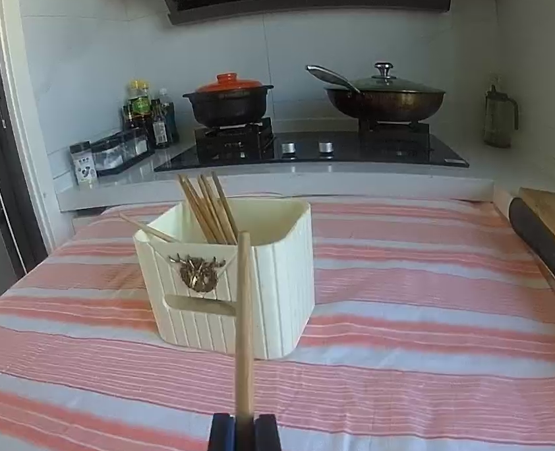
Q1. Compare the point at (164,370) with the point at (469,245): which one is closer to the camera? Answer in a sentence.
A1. Between the point at (469,245) and the point at (164,370), the nearer to the camera turns out to be the point at (164,370).

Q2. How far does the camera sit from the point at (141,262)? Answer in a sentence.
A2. The point at (141,262) appears at a camera distance of 39.7 centimetres.

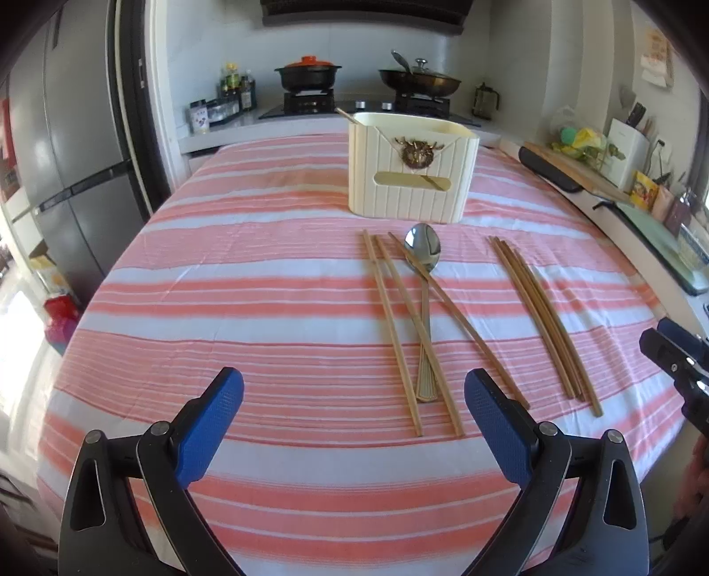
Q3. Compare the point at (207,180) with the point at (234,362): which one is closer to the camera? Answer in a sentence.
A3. Between the point at (234,362) and the point at (207,180), the nearer to the camera turns out to be the point at (234,362).

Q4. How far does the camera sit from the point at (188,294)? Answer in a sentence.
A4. The point at (188,294) appears at a camera distance of 24.7 centimetres.

